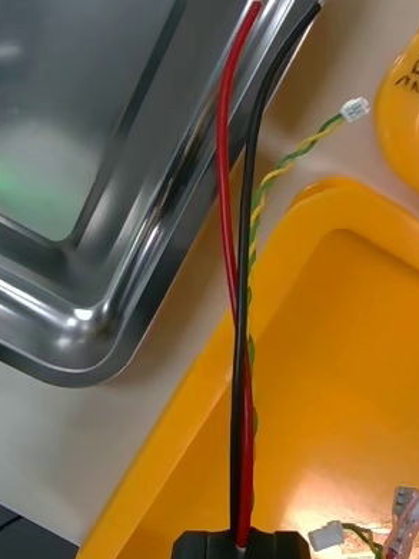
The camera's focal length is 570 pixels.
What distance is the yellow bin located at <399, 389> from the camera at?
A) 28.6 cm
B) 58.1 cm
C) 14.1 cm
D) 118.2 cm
A)
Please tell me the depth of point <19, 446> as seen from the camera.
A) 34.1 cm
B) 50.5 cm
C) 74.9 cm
A)
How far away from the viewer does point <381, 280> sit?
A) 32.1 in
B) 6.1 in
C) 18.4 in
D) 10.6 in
D)
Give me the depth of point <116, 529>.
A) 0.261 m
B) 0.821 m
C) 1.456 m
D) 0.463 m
A)
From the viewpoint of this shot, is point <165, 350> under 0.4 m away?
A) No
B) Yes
B)
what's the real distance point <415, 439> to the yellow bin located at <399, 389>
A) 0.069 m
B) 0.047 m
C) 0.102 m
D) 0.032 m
D)
